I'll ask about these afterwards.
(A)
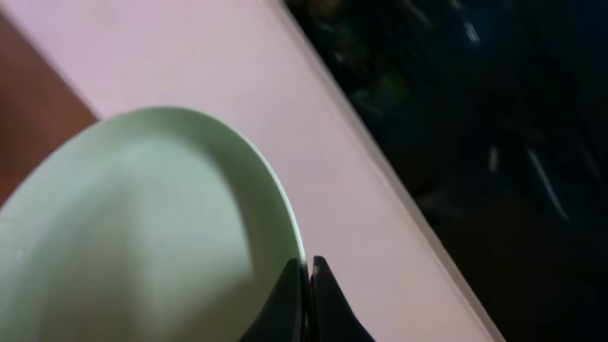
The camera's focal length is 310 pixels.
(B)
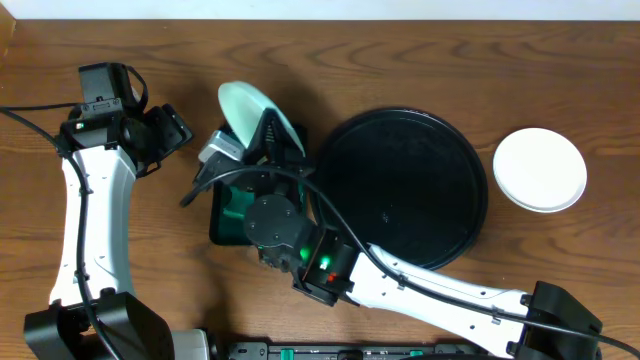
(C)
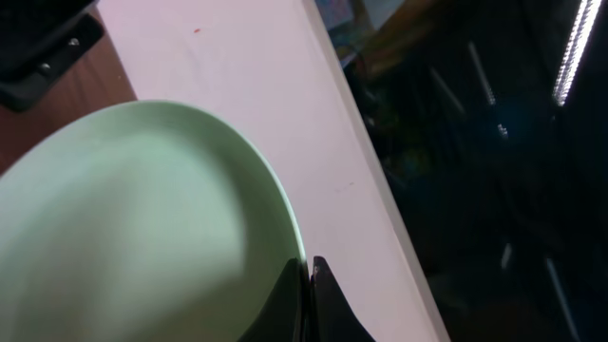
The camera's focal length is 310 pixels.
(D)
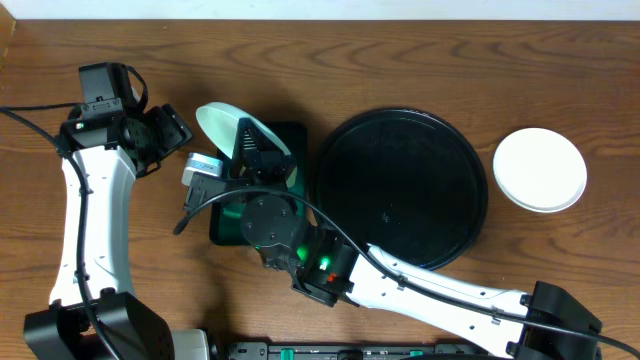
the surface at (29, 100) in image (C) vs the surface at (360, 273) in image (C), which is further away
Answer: The surface at (360, 273) in image (C)
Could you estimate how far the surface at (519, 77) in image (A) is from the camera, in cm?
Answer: 50.6 cm
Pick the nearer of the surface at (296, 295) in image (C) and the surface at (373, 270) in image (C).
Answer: The surface at (296, 295) in image (C)
